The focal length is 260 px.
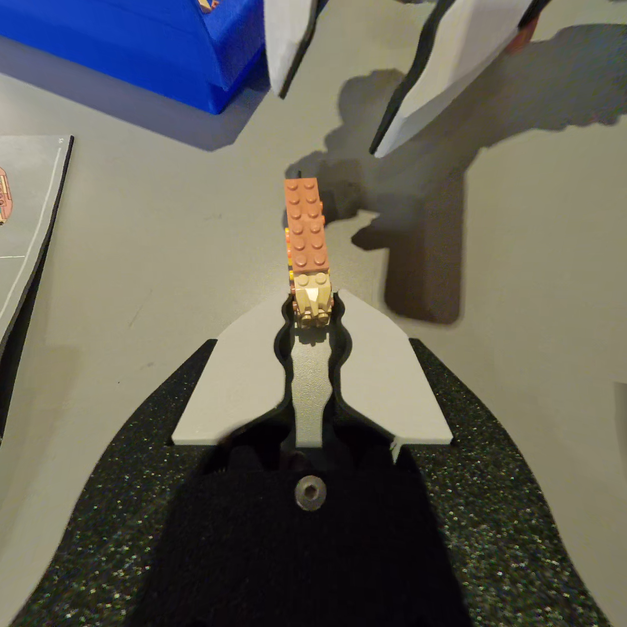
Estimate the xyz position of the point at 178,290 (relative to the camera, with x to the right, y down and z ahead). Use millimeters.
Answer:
(-79, -14, 154)

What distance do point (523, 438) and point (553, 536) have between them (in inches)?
4.68

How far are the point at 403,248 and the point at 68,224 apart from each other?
21.0 centimetres

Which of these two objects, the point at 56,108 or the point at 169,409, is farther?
the point at 56,108

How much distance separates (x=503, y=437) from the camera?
0.207 feet

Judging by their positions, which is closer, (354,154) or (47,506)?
(47,506)

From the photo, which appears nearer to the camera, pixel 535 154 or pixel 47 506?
pixel 47 506

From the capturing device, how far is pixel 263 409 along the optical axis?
0.229 ft

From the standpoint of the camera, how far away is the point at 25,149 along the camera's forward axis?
175 mm

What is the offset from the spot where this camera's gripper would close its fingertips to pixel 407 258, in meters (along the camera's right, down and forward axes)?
(0.061, -0.026, 0.024)

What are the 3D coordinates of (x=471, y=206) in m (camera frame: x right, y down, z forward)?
(0.109, -0.074, 0.182)

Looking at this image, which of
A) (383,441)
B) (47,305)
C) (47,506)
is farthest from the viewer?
(47,305)

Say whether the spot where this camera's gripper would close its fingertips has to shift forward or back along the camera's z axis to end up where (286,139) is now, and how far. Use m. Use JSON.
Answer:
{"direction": "forward", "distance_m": 0.047}

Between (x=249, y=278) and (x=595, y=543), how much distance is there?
22.2 centimetres

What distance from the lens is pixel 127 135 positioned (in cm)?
18.5

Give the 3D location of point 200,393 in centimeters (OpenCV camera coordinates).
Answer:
(-3.2, 2.3, 7.4)

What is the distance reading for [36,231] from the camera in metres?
0.157

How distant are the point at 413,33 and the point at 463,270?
229 mm

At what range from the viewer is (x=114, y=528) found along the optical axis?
1.90 inches

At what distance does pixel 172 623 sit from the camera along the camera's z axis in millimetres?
36

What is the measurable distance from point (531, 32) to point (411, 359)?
0.160 m

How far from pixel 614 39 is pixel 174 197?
416 mm

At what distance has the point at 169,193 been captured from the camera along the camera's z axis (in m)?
0.173

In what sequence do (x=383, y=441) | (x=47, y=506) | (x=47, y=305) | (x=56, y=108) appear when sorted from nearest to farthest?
(x=383, y=441) < (x=47, y=506) < (x=47, y=305) < (x=56, y=108)

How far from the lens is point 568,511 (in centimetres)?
13.1

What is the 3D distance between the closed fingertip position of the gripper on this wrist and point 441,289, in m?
0.083

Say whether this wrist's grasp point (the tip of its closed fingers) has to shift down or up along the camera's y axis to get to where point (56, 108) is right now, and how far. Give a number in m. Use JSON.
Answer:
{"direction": "up", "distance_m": 0.138}
